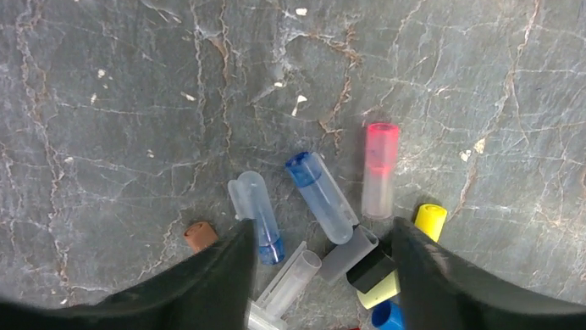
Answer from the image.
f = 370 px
**Question:** Estimate how much forward motion is left before the fingertips come level with the blue cap seen at [301, 165]. Measure in cm. Round it. Just the number.
**Answer:** 2

**Question:** Which side of the fingers is the blue cap seen at [301, 165] on, and how far over, in cm? Round it.
**Answer:** 1 left

